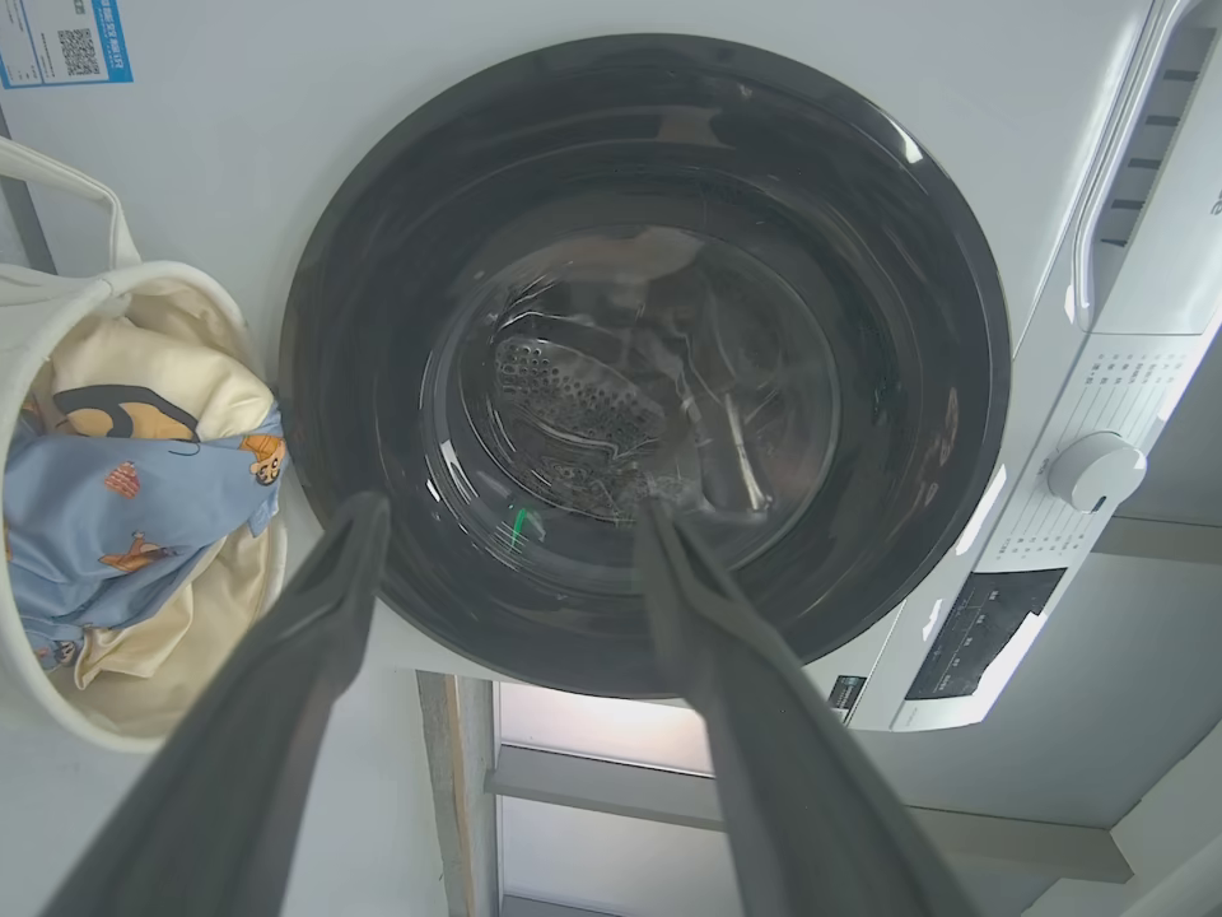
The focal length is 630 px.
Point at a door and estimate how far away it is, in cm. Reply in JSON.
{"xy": [354, 319], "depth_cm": 43.1}
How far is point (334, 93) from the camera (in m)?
0.39
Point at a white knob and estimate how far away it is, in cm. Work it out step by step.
Location: (1095, 473)
Endpoints: (1070, 506), (1121, 437)
Span in pixels = √((1121 - 1070)² + (506 - 437)²) = 86 px
Physical span ≈ 5.7 cm
Distance = focal length × physical span / span in pixels = 630 × 5.7 / 86 = 41.8 cm
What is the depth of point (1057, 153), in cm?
32.6
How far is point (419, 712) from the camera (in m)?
1.72
